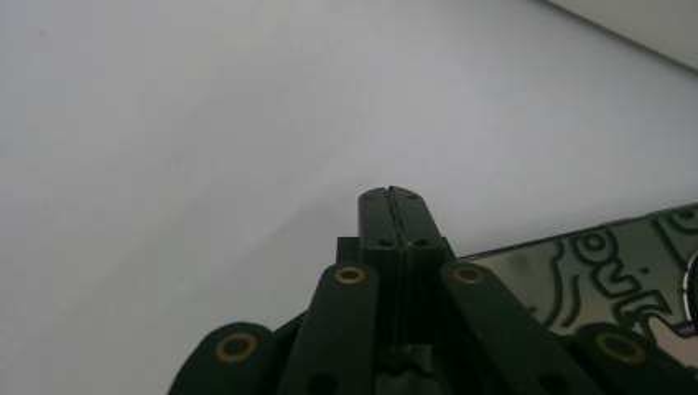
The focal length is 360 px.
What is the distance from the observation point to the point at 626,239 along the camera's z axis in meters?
0.105

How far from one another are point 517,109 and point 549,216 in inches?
1.76

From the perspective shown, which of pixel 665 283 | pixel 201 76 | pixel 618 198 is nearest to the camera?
pixel 665 283

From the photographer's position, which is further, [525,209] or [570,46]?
[570,46]

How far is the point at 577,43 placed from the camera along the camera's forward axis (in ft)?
0.499

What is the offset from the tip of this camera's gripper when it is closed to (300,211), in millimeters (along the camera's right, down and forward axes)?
(-27, -2, 8)

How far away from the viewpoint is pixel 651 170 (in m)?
0.126

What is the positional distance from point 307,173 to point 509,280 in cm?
7.3

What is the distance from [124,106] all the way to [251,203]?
2.73 inches

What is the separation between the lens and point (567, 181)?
0.409 feet

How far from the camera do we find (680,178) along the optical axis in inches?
4.92

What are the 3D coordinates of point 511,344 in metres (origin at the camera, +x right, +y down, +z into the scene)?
(0.024, 0.022, 0.053)

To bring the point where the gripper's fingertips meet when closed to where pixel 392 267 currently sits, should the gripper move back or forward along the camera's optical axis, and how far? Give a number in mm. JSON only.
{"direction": "back", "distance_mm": 36}

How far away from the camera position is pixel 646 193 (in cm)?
12.3

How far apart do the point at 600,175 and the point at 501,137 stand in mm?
36

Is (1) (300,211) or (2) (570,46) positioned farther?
(2) (570,46)

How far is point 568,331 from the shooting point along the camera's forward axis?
3.12 inches

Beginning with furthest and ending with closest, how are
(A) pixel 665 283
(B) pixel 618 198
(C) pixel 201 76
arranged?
(C) pixel 201 76 > (B) pixel 618 198 > (A) pixel 665 283

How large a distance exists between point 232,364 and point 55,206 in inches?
4.32

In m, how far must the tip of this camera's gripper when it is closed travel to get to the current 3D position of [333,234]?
0.017

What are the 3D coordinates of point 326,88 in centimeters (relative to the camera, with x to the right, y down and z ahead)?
(-0.8, -4.4, 14.3)

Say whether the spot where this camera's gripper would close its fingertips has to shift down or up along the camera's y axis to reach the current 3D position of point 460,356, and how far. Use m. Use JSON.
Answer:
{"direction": "down", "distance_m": 0.023}

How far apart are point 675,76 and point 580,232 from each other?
96 mm

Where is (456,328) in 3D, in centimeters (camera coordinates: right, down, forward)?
(1.9, 2.3, 6.3)

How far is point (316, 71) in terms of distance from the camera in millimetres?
146

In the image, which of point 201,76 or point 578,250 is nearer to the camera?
point 578,250

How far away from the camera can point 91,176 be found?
0.126 metres
